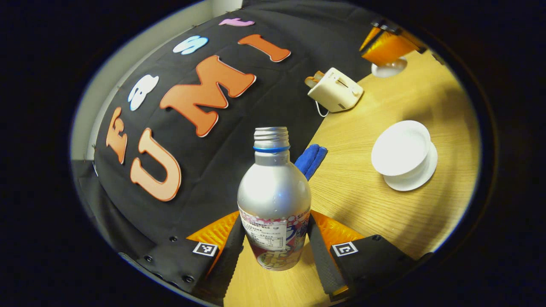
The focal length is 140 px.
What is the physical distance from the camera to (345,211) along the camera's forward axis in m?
0.176

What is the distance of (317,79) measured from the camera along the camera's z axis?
387mm

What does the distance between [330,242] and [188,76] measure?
68.0 centimetres

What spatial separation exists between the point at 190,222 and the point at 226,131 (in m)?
0.473

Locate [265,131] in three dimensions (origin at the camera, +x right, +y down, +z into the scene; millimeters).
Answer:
(-5, -18, 91)

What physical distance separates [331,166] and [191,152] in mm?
458

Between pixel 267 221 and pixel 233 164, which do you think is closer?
pixel 267 221

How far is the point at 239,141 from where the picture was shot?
48.0 centimetres

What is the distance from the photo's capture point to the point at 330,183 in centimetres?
26.5

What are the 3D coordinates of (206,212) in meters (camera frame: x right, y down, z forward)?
(-0.272, 0.267, 0.469)

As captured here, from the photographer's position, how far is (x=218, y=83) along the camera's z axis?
43.4 centimetres

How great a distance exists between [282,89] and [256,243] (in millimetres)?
596

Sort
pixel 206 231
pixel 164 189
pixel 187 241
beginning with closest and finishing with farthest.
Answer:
pixel 187 241, pixel 206 231, pixel 164 189

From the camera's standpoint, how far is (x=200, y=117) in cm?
42.8

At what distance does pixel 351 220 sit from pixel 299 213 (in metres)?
0.126

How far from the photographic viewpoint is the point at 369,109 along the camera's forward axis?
276 mm

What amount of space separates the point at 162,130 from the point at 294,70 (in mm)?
621

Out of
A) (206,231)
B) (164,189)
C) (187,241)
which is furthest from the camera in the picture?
(164,189)

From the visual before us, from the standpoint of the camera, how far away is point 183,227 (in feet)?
1.438

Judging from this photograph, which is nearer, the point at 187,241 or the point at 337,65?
the point at 187,241

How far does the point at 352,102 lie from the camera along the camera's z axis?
347 millimetres

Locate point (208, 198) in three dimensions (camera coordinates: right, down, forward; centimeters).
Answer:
(-24.8, 19.2, 46.8)

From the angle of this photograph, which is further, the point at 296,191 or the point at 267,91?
the point at 267,91
